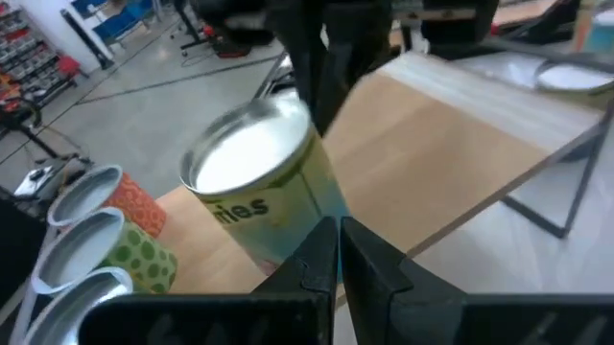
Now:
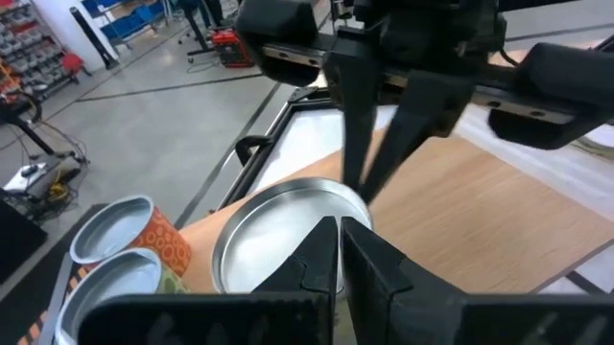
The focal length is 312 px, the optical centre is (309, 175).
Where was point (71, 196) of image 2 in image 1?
hidden
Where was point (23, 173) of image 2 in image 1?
[31, 178]
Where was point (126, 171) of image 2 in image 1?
[129, 168]
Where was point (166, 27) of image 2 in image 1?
[158, 22]
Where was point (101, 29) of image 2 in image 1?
[93, 29]
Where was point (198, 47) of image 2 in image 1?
[190, 40]
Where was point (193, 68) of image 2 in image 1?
[187, 61]
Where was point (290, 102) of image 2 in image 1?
[273, 81]
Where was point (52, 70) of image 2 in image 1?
[49, 75]
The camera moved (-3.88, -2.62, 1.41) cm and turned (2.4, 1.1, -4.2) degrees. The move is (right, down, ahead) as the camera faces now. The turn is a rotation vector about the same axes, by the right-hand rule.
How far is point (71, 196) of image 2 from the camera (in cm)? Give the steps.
Match in image 1: hidden, so can't triangulate
Depth ~ 249.6 cm
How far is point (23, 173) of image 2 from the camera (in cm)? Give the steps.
Match in image 1: (31, 178)
Lens distortion: small
Without the rotation = (31, 178) rotated by (-2.4, -1.1, 4.2) degrees = (20, 170)
Shift in x = 20 - 23 = -3 px, too small to triangulate
Depth ~ 258.3 cm
